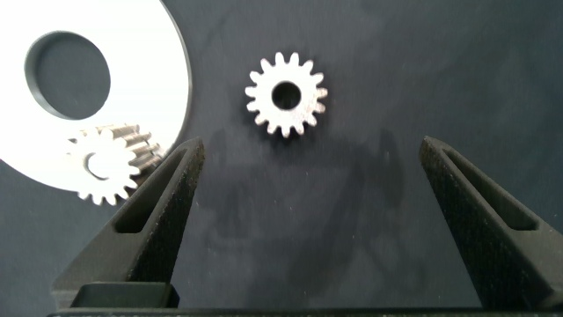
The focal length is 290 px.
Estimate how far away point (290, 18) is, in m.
0.161
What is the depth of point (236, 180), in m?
0.183
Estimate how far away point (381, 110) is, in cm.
17.2
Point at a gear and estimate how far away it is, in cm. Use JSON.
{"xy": [284, 73], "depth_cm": 15.1}
